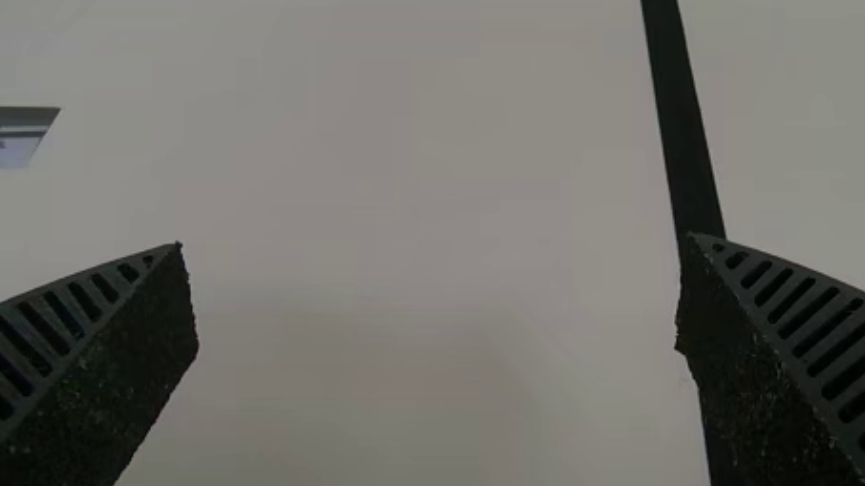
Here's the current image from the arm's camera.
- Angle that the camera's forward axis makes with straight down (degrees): 41
